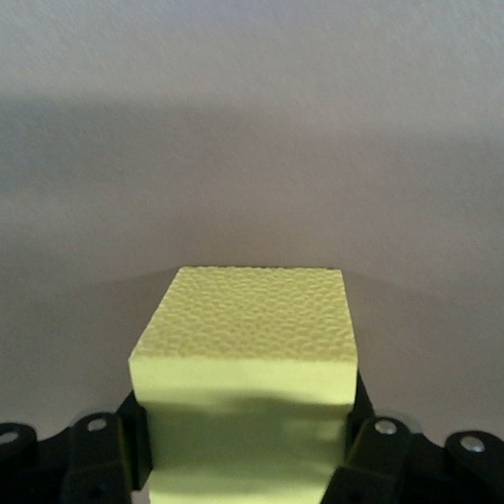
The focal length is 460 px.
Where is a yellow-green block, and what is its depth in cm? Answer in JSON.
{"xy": [244, 358], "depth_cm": 11.9}
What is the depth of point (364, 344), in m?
0.18
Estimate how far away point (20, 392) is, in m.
0.19
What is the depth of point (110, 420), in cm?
11.5
